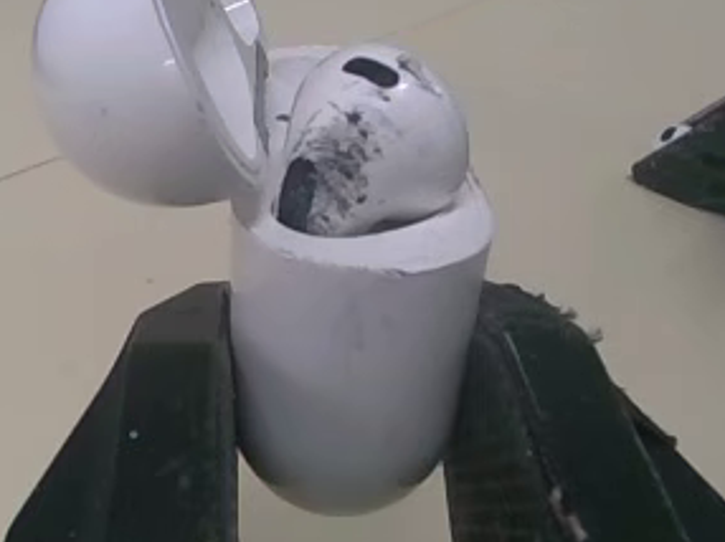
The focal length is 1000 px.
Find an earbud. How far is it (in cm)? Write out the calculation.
Location: (376, 145)
Endpoints: (371, 46), (371, 231)
Apparent size = 231 − 46 = 185 px
Actual size ≈ 1.4 cm
Depth = focal length × actual size ÷ apparent size = 1000 × 1.4 ÷ 185 = 7.6 cm
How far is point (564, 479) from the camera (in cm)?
6.4
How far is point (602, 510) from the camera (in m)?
0.063
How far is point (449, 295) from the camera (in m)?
0.073
